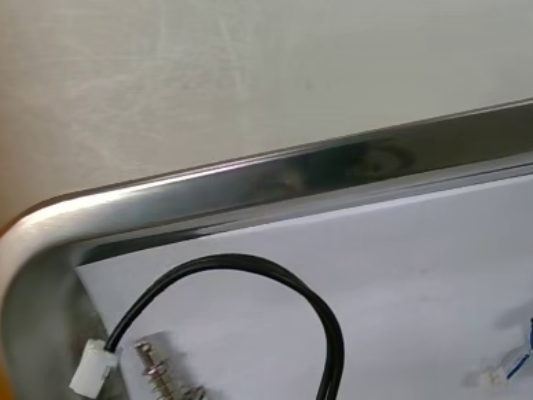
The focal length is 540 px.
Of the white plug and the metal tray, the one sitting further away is the white plug.
